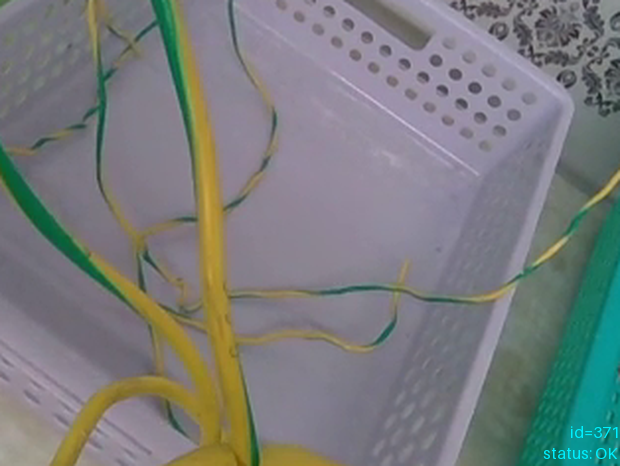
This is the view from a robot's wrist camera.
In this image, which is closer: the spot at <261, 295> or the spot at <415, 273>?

spot at <261, 295>

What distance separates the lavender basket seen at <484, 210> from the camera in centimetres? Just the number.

46.8

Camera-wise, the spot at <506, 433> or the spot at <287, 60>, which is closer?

spot at <506, 433>

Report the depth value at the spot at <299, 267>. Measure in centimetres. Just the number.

41.7

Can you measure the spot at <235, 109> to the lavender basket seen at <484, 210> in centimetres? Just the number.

15.9

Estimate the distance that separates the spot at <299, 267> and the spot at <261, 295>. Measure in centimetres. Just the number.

3.4

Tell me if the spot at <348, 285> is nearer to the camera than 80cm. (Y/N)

Y.

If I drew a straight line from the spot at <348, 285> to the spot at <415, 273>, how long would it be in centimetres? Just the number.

4.8

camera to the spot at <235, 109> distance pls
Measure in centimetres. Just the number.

46.4

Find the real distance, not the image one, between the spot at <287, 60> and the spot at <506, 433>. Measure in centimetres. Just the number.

26.4

